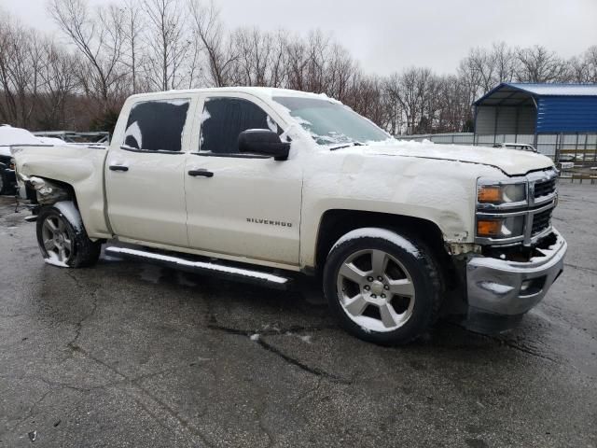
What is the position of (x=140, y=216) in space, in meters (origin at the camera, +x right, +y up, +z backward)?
(-1.55, 0.08, -4.55)

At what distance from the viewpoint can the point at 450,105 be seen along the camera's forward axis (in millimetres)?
68188

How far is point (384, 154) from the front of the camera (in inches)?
131

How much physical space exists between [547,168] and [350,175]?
56.9 inches

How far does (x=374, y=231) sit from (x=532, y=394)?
1412 mm

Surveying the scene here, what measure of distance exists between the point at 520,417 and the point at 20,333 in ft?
12.0

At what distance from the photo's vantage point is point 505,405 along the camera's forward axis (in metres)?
2.72

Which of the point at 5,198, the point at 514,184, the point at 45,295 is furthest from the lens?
the point at 5,198

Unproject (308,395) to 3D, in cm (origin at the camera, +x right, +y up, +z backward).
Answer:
(6, -103, -281)

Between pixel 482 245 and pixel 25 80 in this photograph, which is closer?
pixel 482 245

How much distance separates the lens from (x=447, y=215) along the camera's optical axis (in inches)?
118

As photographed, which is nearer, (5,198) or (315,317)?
(315,317)

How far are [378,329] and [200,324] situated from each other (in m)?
1.49

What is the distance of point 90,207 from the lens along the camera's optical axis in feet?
16.2

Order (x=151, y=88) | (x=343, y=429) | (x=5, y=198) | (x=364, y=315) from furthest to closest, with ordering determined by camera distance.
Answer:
(x=151, y=88), (x=5, y=198), (x=364, y=315), (x=343, y=429)

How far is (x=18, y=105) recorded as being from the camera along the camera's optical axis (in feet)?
110

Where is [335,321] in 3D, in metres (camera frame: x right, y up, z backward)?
(0.31, -0.82, -3.91)

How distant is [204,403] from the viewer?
271 cm

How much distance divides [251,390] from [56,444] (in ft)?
3.50

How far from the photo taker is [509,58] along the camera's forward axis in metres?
68.2

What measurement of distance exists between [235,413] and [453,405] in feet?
4.16

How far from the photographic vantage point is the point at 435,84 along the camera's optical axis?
7062 cm

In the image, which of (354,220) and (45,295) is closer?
(354,220)
